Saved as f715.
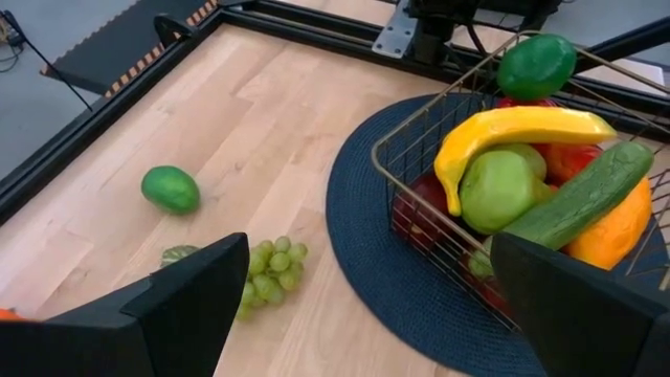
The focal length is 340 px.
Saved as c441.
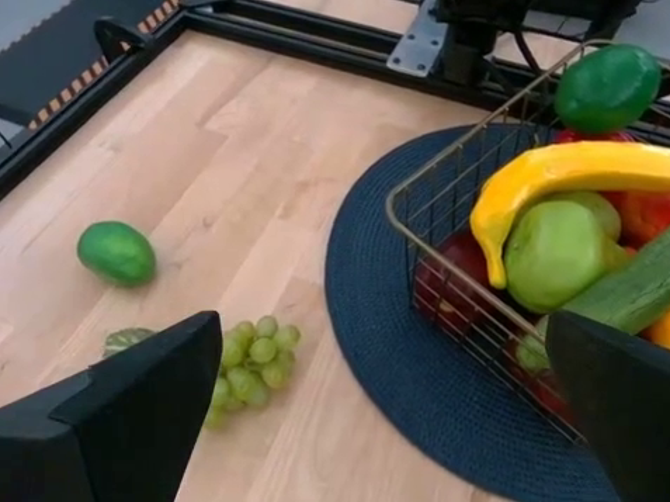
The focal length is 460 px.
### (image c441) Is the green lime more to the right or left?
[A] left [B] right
[A] left

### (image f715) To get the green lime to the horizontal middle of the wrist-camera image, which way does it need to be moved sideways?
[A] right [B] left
[A] right

